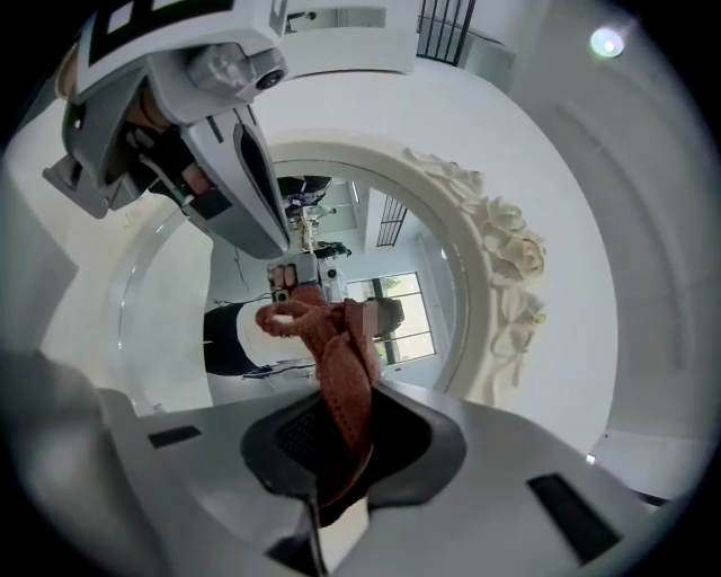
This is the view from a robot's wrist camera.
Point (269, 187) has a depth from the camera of 0.094 m.
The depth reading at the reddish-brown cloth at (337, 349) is 0.093 m.
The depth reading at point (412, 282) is 6.705 m.
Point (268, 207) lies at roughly 0.093 m from the camera.
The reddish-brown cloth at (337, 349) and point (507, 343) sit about 0.138 m from each other.
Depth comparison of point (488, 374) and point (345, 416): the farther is point (488, 374).
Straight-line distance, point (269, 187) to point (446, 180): 0.185 m.
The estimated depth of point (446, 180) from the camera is 0.165 m.
